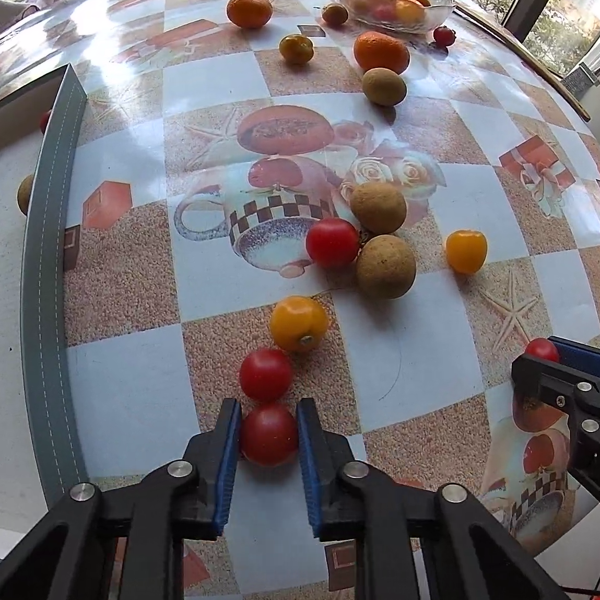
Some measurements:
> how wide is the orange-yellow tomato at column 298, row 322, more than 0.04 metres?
Nope.
